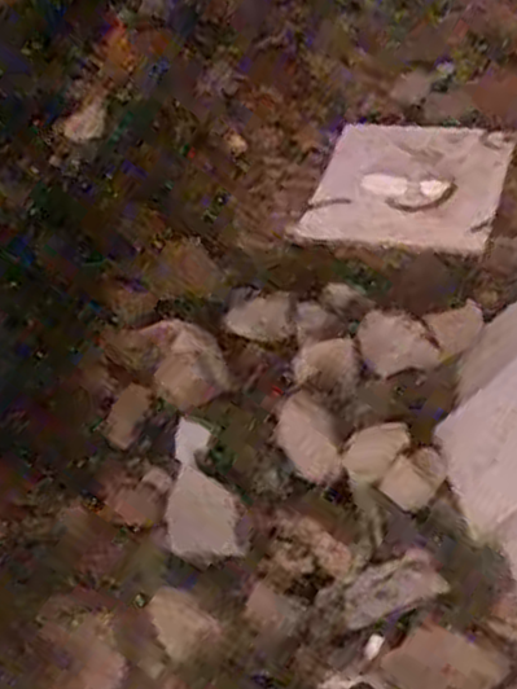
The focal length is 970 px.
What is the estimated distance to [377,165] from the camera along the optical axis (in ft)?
2.946

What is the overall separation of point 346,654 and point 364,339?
0.264 meters

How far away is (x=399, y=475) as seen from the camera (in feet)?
1.944

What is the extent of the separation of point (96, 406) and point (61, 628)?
19.3 centimetres

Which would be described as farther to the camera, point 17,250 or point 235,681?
point 17,250

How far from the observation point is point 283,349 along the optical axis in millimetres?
749

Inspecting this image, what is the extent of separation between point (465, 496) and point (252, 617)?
5.68 inches

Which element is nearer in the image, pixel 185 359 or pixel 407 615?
pixel 407 615

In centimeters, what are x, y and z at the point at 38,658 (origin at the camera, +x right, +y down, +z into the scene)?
(-11.4, 16.6, 52.9)

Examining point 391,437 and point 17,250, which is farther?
point 17,250

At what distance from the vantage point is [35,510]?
616mm

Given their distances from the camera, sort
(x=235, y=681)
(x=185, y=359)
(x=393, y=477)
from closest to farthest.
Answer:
(x=235, y=681) < (x=393, y=477) < (x=185, y=359)

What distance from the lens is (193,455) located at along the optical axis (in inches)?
25.07

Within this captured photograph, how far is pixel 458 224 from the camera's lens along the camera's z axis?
0.809m

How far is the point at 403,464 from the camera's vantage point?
594mm

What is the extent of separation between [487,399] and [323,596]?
0.579 ft

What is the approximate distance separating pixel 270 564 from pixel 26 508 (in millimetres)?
155

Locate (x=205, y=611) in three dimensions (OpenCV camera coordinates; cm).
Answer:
(-2.9, 15.3, 55.9)

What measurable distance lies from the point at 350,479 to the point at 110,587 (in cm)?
15.5

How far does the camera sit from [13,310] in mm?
759

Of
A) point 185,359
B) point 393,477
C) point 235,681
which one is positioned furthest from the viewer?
point 185,359

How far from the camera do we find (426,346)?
2.278ft

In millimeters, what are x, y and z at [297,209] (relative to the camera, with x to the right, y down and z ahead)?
(37, -123, 891)
